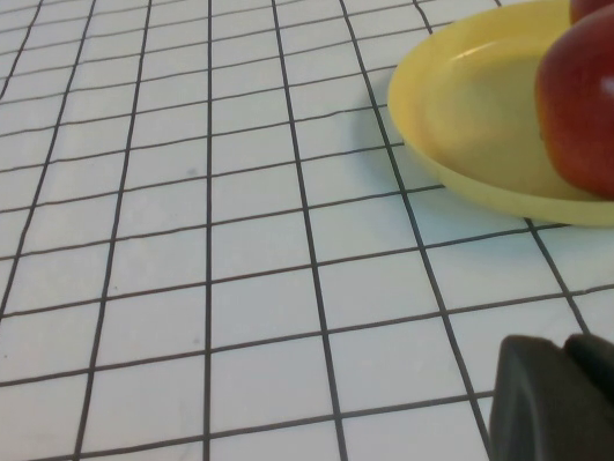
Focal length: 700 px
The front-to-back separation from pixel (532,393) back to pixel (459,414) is 6.2 inches.
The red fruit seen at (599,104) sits 10.9 inches from the camera.
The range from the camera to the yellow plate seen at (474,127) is 14.6 inches.
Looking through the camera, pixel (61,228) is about 14.2 inches away.
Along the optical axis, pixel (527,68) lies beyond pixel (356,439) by 6.2 inches.
